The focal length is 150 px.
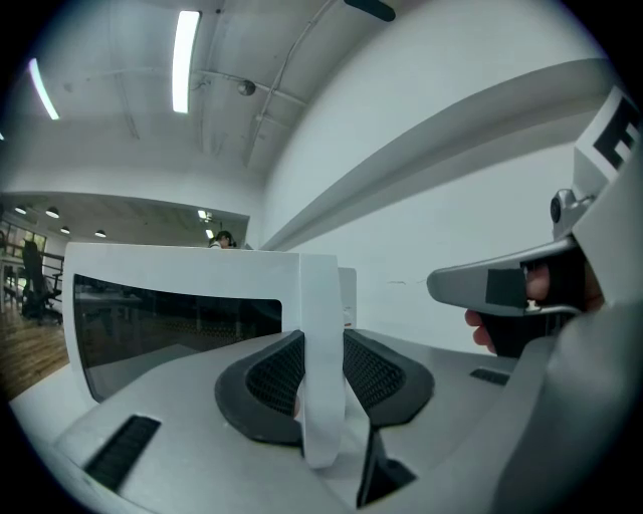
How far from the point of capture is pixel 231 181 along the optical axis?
91.58 inches

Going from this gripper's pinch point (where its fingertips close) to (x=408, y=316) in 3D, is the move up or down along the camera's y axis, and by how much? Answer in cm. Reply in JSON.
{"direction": "down", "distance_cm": 18.1}

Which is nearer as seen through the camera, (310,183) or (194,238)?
(310,183)

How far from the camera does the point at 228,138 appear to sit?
1916mm

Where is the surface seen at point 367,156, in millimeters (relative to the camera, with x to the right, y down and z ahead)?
(183, -414, 550)

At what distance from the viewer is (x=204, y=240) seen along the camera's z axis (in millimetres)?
4503

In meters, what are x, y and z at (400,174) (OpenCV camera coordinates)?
(0.348, -0.369, 0.593)

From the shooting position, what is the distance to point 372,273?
0.692m

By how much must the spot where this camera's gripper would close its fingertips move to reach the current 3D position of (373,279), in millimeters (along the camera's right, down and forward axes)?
(226, 57, 573)

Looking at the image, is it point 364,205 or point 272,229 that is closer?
point 364,205

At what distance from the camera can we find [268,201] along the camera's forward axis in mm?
2091

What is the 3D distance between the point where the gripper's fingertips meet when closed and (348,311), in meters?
0.122

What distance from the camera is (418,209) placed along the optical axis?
1.718 ft

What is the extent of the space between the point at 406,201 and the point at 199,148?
11.191ft

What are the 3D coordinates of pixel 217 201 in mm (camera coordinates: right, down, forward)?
(-1766, -920, 2175)

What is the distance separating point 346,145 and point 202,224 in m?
5.390

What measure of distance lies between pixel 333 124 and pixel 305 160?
1.183ft

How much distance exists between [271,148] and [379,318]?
2.723 meters

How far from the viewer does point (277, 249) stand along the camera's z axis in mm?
1987

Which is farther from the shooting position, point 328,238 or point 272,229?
point 272,229

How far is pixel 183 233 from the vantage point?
13.310 ft

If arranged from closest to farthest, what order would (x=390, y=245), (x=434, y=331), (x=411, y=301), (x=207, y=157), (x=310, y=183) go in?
1. (x=434, y=331)
2. (x=411, y=301)
3. (x=390, y=245)
4. (x=310, y=183)
5. (x=207, y=157)

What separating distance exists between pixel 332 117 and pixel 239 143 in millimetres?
2156

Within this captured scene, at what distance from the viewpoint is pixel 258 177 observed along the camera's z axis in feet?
8.578

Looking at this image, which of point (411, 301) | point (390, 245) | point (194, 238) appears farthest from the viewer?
point (194, 238)

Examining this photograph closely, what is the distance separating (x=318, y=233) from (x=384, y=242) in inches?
22.70

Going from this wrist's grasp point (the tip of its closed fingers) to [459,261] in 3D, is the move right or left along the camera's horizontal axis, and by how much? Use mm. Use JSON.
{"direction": "right", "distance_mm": 430}
